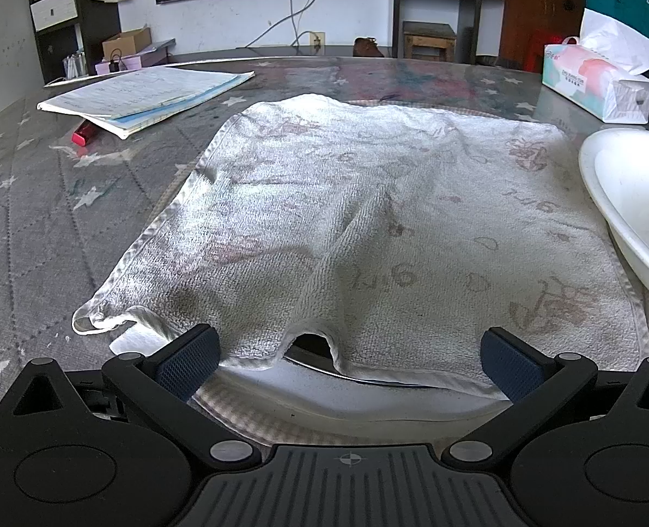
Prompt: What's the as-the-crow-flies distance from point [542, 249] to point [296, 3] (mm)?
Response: 2301

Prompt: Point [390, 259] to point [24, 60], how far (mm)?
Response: 2630

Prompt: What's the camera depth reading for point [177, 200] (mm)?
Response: 243

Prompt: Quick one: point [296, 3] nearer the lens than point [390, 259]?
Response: No.

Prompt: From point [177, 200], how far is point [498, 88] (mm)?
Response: 377

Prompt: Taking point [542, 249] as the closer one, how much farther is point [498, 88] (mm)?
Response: 207

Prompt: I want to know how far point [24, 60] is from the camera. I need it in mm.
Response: 1691

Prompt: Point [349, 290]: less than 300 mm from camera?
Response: Yes.

